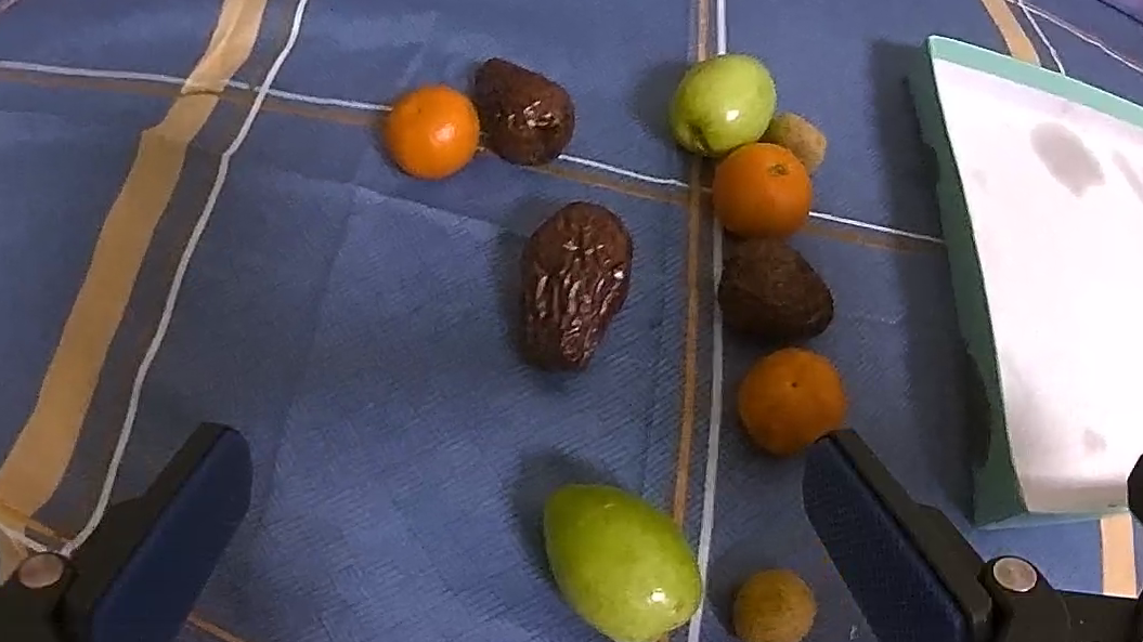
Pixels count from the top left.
Of the dark brown fruit at <524, 112> and the small walnut-like fruit at <801, 139>, how many sit further left in the photo than the small walnut-like fruit at <801, 139>: one or none?
[A] one [B] none
A
An arrow drawn on the photo from the dark brown fruit at <524, 112> to the dark avocado points which way horizontally, right or left?
[A] right [B] left
A
Of the two sideways gaps around the small walnut-like fruit at <801, 139>, is the gap to the left border the smaller one?
[A] yes [B] no
B
If you walked around to the far side and faced the camera, would the small orange at <432, 130> be on your left or right relative to the green apple?
[A] right [B] left
A
Where, left or right, would the dark avocado be in a top-bottom flipped copy of the picture?
[A] left [B] right
B
Moving straight at a fixed speed, which of the green mango or the dark brown fruit at <524, 112> would take the camera more seconds to touch?
[A] the dark brown fruit [B] the green mango
A
